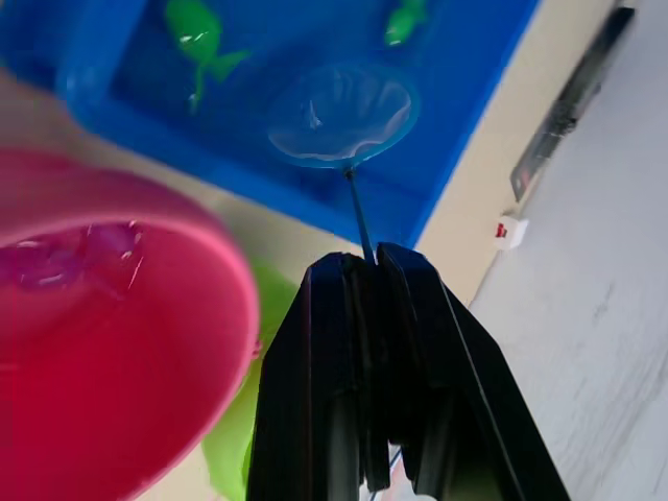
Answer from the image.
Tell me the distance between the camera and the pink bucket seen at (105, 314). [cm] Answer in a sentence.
Relative to the camera, the pink bucket seen at (105, 314) sits at a depth of 17.5 cm.

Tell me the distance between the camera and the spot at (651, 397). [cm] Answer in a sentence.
Relative to the camera, the spot at (651, 397) sits at a depth of 52.5 cm.

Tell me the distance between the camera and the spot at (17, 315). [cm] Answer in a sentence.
Relative to the camera, the spot at (17, 315) sits at a depth of 15.8 cm.

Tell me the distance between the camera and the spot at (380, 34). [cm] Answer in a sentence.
Relative to the camera, the spot at (380, 34) sits at a depth of 23.3 cm.

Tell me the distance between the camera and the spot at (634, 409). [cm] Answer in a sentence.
Relative to the camera, the spot at (634, 409) sits at a depth of 53.2 cm.

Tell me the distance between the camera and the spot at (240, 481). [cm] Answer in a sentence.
Relative to the camera, the spot at (240, 481) sits at a depth of 16.4 cm.

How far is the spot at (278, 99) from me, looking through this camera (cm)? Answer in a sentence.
Measured from the camera, the spot at (278, 99) is 19.8 cm away.

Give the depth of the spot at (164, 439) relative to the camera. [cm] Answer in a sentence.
The spot at (164, 439) has a depth from the camera of 14.2 cm.

